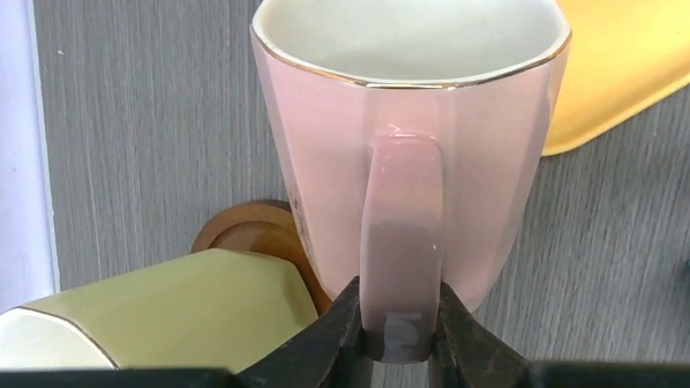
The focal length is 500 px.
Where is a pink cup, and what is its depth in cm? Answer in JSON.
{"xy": [411, 51], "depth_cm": 15.3}
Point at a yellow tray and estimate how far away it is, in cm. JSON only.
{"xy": [669, 8], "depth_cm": 17.1}
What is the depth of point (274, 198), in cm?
25.5
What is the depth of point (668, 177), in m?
0.185
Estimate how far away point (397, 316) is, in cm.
9.9
